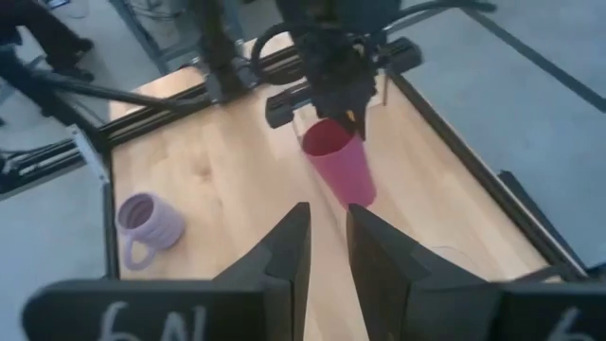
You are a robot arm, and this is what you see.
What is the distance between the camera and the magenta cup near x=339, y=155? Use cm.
approx. 37.2cm
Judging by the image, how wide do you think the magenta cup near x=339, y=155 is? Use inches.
approx. 2.5in
